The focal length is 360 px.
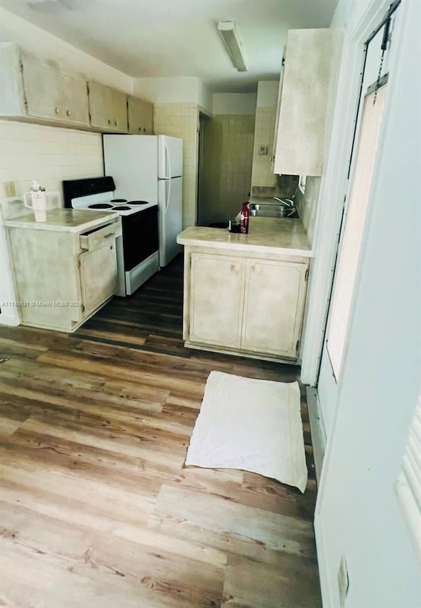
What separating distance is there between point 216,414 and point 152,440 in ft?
1.37

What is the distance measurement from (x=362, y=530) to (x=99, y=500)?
1.16m

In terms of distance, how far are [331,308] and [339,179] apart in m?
0.74

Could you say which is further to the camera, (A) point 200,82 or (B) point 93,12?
(A) point 200,82

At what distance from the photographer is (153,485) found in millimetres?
1709

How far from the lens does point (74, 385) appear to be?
2422 millimetres

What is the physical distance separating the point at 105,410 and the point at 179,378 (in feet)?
1.83

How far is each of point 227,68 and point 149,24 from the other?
5.34 ft

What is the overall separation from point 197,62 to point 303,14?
1.64 meters

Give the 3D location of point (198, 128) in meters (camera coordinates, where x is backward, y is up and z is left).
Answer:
(-5.30, 2.56, 0.17)

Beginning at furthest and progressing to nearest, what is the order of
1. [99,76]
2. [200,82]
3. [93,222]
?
[200,82] → [99,76] → [93,222]

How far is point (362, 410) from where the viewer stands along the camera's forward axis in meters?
1.04

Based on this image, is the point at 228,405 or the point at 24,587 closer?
the point at 24,587

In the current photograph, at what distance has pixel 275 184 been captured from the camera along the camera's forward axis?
530 centimetres

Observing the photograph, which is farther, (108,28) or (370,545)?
(108,28)

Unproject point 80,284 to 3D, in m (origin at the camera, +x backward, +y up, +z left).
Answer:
(-3.08, 0.16, 1.10)

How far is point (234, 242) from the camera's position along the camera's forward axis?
2514 mm

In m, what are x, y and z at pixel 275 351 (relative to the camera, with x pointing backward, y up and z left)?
(-2.71, -0.36, -0.49)

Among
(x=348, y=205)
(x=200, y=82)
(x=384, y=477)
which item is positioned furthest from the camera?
(x=200, y=82)

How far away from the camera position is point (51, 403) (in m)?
2.24

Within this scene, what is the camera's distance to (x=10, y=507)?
1.58 m

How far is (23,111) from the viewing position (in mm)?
2559

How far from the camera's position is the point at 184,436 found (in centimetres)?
202
